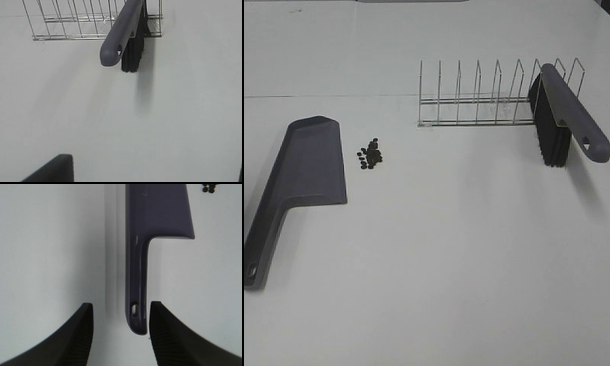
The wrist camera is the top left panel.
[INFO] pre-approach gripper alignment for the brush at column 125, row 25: 4.3 cm to the left, 2.5 cm up.
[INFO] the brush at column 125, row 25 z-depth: 45.9 cm.
